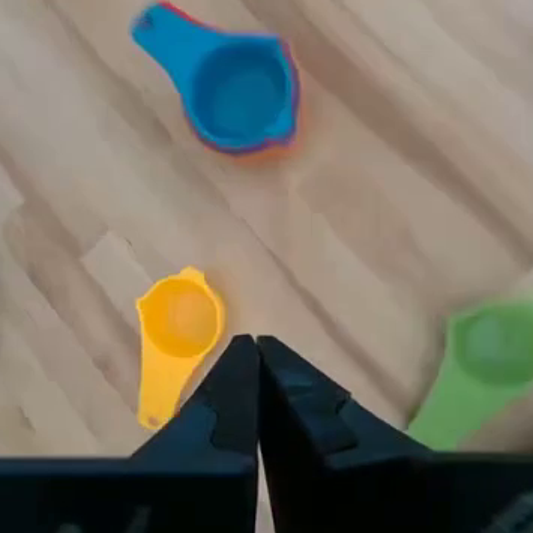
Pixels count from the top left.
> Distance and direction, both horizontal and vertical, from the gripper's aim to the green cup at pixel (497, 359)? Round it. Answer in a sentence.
Adjust 18 cm to the right and 11 cm down.
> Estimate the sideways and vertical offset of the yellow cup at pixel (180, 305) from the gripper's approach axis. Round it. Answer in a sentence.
Aligning the claw with the yellow cup at pixel (180, 305) in gripper coordinates takes 4 cm to the left and 11 cm down.
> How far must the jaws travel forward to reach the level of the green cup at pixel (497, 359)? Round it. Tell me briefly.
18 cm from the fingertips.
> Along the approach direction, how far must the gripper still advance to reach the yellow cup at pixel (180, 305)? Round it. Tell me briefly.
26 cm more.
